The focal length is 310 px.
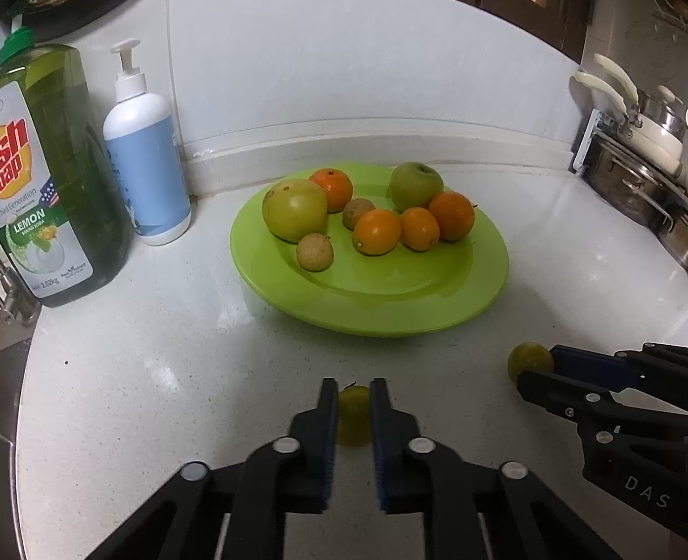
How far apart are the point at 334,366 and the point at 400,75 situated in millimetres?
336

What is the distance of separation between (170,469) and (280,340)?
9.9 centimetres

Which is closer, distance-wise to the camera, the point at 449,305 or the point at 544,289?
the point at 449,305

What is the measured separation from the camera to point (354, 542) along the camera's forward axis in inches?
3.80

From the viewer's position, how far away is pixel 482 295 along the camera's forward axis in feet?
0.608

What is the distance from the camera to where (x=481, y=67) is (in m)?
0.318

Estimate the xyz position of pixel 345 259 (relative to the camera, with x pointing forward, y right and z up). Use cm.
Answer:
(22.3, 0.1, 1.5)

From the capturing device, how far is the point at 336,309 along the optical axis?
175 mm

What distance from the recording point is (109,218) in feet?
0.649

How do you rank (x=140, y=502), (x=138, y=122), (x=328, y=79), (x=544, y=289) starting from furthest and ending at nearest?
(x=328, y=79)
(x=544, y=289)
(x=138, y=122)
(x=140, y=502)

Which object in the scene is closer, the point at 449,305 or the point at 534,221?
the point at 449,305

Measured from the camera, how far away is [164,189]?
0.695 ft

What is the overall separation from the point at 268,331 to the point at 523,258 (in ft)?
0.761

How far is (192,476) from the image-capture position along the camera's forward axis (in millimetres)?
58

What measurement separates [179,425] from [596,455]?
19.0 cm

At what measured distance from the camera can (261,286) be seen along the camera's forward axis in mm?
180

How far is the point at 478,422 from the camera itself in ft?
0.462

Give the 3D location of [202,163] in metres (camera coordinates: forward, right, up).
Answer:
(0.280, -0.148, 0.126)

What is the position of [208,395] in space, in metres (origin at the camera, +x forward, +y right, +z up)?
(0.147, -0.075, -0.062)

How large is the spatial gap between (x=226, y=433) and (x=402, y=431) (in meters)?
0.098

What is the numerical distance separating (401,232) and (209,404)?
0.175 meters

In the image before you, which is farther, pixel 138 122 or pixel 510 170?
pixel 510 170

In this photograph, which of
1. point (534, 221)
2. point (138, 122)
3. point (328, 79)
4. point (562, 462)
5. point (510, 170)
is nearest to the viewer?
point (562, 462)
